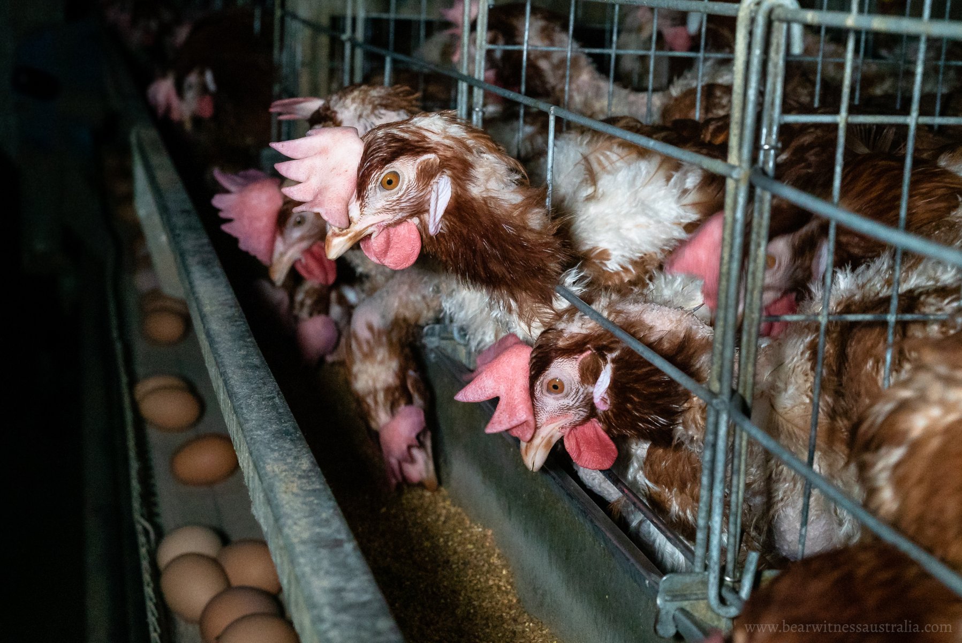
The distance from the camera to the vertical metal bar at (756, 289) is 77.9 cm.
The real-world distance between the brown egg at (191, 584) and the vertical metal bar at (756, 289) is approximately 56.0 cm.
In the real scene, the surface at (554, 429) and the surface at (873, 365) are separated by 22.1 cm, point to point.
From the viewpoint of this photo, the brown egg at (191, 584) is 112.6 cm away.
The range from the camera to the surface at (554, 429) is 100.0 cm.
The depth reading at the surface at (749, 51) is 77.5 cm.
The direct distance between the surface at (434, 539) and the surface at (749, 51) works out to 58.7 cm.
